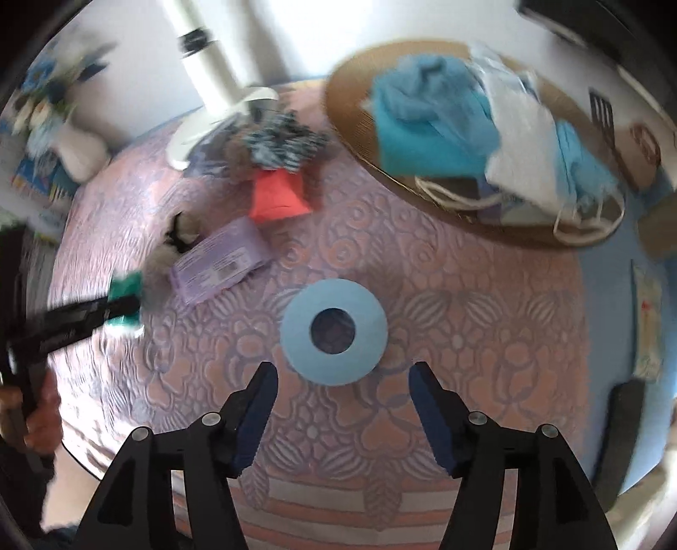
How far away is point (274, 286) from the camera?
0.191 meters

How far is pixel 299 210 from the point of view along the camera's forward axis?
0.634 ft

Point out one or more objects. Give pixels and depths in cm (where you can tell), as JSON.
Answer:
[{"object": "pale blue foam ring", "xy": [334, 331]}, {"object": "checked scrunchie", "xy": [284, 142], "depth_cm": 16.7}]

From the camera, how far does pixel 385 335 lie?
156mm

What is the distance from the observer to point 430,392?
0.088 meters

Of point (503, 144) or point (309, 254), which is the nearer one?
point (503, 144)

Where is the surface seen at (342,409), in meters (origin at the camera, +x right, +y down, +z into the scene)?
(0.001, 0.073, 0.164)

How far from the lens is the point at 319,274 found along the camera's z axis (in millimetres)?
188

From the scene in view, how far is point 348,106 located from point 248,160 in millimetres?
93

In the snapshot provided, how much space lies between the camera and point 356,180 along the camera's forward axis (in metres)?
0.203

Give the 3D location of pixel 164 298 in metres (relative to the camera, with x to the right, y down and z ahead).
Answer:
(-0.164, -0.001, 0.204)

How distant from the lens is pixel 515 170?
123 mm

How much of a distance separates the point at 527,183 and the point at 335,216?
0.145 meters

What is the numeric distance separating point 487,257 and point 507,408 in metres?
0.113

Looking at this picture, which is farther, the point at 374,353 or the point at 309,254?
the point at 309,254

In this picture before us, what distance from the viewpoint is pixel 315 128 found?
22.4 centimetres

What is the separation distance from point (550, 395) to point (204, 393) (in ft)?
0.889

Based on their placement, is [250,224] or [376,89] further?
[250,224]
